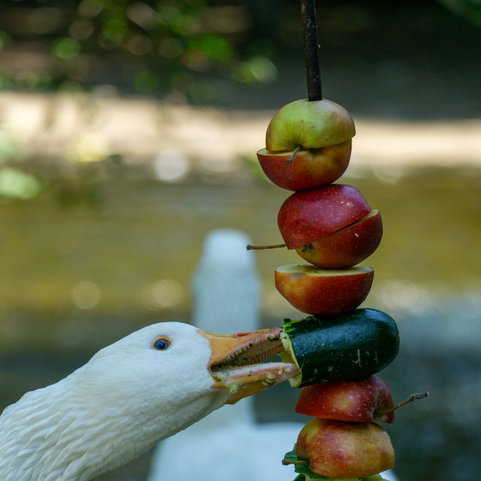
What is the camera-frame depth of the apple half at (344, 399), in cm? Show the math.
Edge pixels: (295, 406), (392, 400)
Physical size across the line of sight ≈ 6.9 cm
Size in the image = sqrt((392 - 295)^2 + (406 - 400)^2) = 97 px
Focal length ≈ 2460 px
Distance from the camera = focal length * physical size / size in the image = 2460 * 6.9 / 97 = 175.0 cm
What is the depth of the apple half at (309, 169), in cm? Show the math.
Edge pixels: (258, 161), (351, 152)
Physical size across the line of sight ≈ 6.6 cm
Size in the image = sqrt((351 - 258)^2 + (161 - 152)^2) = 93 px
Distance from the camera = focal length * physical size / size in the image = 2460 * 6.6 / 93 = 174.6 cm
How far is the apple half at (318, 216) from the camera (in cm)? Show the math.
Edge pixels: (278, 228), (361, 192)
Physical size across the line of sight ≈ 6.4 cm
Size in the image = sqrt((361 - 278)^2 + (228 - 192)^2) = 90 px
Distance from the camera = focal length * physical size / size in the image = 2460 * 6.4 / 90 = 174.9 cm
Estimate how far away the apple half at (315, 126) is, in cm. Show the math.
Edge pixels: (266, 130), (353, 120)
Physical size across the line of sight ≈ 6.1 cm
Size in the image = sqrt((353 - 266)^2 + (130 - 120)^2) = 88 px
Distance from the camera = focal length * physical size / size in the image = 2460 * 6.1 / 88 = 170.5 cm
